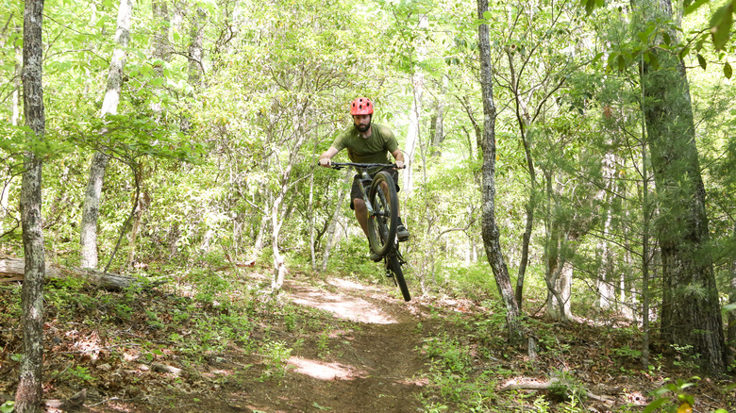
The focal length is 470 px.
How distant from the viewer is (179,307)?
659 centimetres

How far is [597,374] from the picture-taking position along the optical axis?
636 centimetres

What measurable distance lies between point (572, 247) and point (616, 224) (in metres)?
0.67

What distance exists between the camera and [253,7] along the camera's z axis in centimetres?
949

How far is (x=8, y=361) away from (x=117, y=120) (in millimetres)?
2185

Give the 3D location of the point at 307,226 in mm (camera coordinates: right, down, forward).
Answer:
(-2150, 717, 16453)

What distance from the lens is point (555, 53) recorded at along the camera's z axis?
845 centimetres

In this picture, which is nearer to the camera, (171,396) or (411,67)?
(171,396)

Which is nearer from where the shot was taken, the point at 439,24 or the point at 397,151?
the point at 397,151

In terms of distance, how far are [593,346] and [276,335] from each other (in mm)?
4977

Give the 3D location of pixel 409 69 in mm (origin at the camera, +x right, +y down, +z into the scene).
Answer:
(948, -3099, 10516)

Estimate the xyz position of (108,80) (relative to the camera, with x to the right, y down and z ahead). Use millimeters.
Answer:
(-4120, -2004, 7410)

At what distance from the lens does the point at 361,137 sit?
615 centimetres

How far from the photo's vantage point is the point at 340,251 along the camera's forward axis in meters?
17.5

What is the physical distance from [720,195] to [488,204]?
323 centimetres

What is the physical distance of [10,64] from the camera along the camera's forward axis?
25.7 ft

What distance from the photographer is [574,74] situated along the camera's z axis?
293 inches

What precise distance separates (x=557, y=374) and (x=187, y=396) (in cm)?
428

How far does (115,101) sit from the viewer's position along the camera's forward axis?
24.2ft

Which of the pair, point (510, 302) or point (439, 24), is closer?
point (510, 302)

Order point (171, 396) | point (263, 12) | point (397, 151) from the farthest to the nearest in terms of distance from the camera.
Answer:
point (263, 12)
point (397, 151)
point (171, 396)

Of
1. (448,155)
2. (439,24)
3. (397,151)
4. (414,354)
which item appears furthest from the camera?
(448,155)

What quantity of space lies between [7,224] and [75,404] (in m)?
7.09
